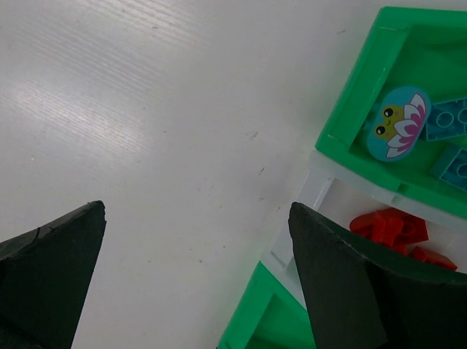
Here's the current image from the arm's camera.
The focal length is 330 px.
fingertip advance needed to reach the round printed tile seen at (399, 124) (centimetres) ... 11.5
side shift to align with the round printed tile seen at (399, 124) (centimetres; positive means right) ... 15.9
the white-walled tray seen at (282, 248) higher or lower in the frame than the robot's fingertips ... lower
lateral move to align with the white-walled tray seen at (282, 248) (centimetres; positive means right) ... 7.4
